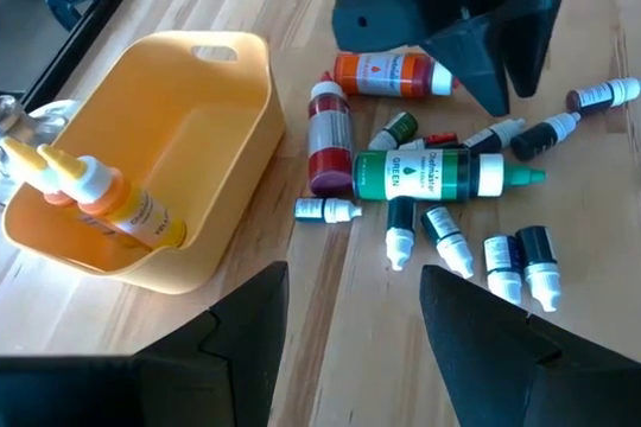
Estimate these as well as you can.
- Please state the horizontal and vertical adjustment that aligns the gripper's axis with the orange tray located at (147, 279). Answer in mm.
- To line the gripper up with the orange tray located at (147, 279) in its own frame, it should move 125 millimetres to the left and 65 millimetres down.
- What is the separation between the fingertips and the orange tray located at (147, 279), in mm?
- Around 184 millimetres to the orange tray located at (147, 279).
